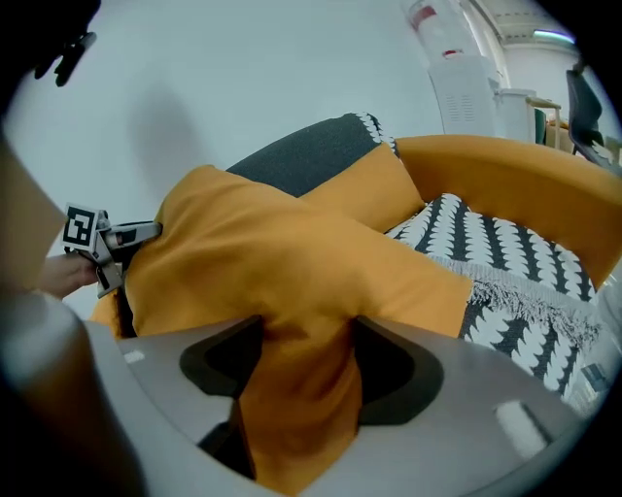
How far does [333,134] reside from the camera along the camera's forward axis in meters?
0.317

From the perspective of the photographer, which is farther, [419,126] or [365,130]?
[419,126]

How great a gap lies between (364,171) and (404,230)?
142mm

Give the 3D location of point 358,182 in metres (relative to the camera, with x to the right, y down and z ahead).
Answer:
(0.090, -0.123, 0.270)

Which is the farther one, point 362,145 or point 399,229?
point 362,145

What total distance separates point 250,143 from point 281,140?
8.2 centimetres

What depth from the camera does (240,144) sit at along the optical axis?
312 millimetres

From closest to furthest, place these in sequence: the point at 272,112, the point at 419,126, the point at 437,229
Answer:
the point at 437,229, the point at 272,112, the point at 419,126

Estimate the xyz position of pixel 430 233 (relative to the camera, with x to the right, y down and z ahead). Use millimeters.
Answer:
(221, -22, 232)

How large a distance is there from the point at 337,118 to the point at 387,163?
0.199m

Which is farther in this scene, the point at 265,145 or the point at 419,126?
the point at 419,126

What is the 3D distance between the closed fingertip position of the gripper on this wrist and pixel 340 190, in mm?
238

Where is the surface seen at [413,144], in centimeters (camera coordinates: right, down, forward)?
(25.6, -25.7, 28.4)

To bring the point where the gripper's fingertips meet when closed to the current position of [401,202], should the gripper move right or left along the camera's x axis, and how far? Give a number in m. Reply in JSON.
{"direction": "right", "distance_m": 0.194}

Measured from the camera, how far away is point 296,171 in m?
0.310

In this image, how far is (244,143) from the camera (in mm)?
314

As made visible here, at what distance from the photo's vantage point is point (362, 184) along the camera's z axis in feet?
0.879

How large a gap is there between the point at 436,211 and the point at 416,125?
0.476m

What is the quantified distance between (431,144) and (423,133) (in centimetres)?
37.7

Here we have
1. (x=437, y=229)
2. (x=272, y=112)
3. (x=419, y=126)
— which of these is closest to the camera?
(x=437, y=229)

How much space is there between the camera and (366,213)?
268 mm

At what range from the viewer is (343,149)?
31.9 centimetres

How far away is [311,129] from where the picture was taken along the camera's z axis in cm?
31.8

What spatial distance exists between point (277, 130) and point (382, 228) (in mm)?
361

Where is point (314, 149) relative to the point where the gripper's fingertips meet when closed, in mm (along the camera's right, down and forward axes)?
(12, -282, 208)

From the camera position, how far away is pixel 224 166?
32.2 centimetres
